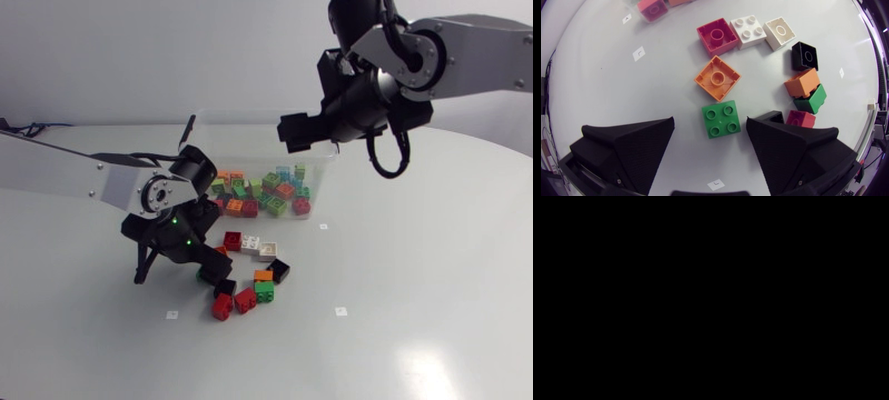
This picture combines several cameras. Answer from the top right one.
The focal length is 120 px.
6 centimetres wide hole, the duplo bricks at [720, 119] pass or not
yes
